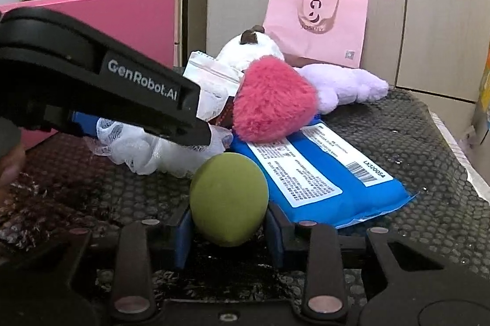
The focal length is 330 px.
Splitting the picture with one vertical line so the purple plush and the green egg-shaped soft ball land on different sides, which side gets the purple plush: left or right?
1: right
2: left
1
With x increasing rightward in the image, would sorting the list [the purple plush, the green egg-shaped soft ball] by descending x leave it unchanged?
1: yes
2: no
1
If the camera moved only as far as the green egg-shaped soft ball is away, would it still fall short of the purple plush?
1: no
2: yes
2
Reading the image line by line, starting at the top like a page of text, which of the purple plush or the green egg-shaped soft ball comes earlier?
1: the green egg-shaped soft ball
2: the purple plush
2
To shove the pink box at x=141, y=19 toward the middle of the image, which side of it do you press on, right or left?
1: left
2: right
1
